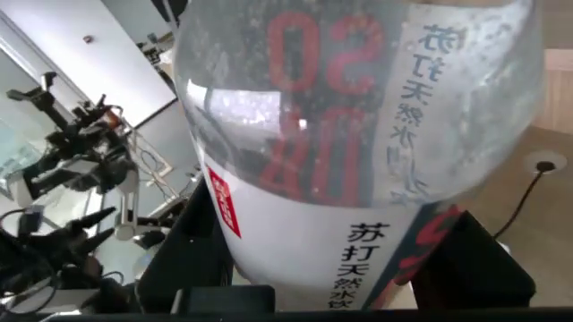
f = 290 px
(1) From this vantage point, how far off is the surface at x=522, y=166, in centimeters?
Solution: Close to 51.6cm.
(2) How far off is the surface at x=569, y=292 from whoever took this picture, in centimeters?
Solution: I'd estimate 37.0cm.
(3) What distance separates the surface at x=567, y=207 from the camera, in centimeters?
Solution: 43.7cm from the camera.
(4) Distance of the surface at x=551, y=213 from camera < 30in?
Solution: Yes
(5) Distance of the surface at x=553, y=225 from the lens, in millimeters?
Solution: 428mm from the camera.
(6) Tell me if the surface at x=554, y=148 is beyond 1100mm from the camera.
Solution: No
